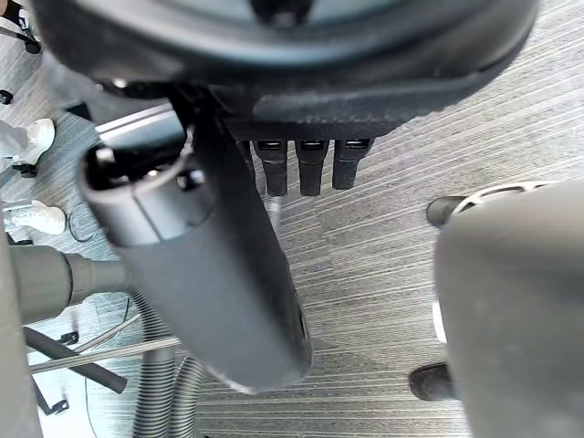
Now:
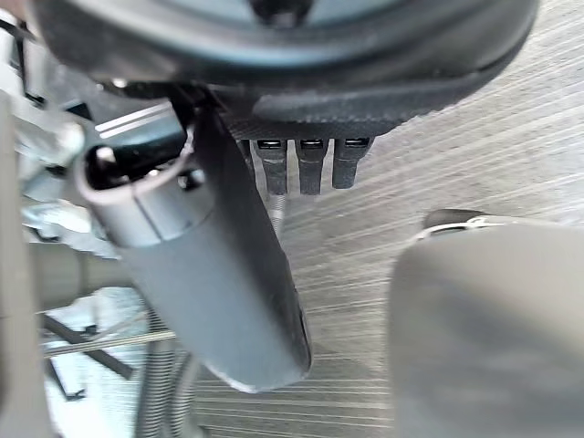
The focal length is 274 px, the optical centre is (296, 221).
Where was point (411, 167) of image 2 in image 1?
[412, 154]
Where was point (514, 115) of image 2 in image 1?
[515, 98]
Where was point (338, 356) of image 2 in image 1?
[340, 350]
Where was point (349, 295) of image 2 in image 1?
[350, 287]
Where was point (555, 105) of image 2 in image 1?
[556, 88]
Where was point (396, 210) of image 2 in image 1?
[397, 199]
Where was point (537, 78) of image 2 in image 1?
[538, 60]
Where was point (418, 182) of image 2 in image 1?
[419, 170]
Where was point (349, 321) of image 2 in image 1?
[350, 315]
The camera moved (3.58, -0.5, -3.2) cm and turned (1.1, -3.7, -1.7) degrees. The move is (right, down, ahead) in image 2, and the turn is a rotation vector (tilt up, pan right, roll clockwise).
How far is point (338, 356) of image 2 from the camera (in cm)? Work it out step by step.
Match in image 1: (340, 350)
Lens distortion: small
With the camera's turn undone = (340, 350) rotated by (-1.1, 3.7, 1.7) degrees = (355, 360)
Parallax in x = 355 - 338 = 17 px
Pixels from centre = 355 - 296 = 59 px
Depth = (focal length * move right - pixels from centre * move ahead) / parallax = (274 * 3.58 - 59 * (-3.2)) / 17 = (980.92 - (-188.8)) / 17 = 1169.72 / 17 = 68.8 cm
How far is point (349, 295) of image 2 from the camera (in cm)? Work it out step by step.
Match in image 1: (350, 287)
Lens distortion: small
With the camera's turn undone = (350, 287) rotated by (-1.1, 3.7, 1.7) degrees = (367, 295)
Parallax in x = 367 - 349 = 18 px
Pixels from centre = 367 - 296 = 71 px
Depth = (focal length * move right - pixels from centre * move ahead) / parallax = (274 * 3.58 - 71 * (-3.2)) / 18 = (980.92 - (-227.2)) / 18 = 1208.12 / 18 = 67.1 cm
